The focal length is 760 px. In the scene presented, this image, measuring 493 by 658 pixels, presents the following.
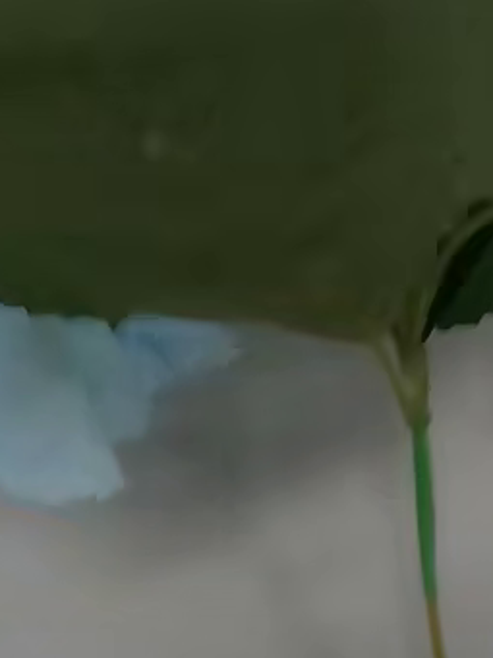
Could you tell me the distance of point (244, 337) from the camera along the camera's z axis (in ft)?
0.621

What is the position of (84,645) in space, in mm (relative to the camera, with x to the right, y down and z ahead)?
(-37, 71, 168)

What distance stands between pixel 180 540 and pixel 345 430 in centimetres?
5.0

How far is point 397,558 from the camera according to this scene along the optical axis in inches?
7.52

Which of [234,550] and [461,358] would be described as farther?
[461,358]

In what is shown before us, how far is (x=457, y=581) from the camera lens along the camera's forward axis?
19.4cm

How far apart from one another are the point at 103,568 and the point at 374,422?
0.076m

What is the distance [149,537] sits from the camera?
0.176m

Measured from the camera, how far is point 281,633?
18.0 cm

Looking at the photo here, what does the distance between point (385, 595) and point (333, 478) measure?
3.4 cm

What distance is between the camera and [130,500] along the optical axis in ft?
0.578

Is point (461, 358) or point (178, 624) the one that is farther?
point (461, 358)

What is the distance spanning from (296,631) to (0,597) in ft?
0.229

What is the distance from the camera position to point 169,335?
18.3cm

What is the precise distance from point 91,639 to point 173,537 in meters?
0.029

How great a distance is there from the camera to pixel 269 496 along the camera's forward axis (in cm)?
18.5

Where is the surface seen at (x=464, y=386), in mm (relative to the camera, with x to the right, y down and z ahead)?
(60, 16, 205)

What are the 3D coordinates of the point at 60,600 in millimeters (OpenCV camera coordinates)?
(-42, 61, 168)

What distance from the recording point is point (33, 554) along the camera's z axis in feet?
0.553
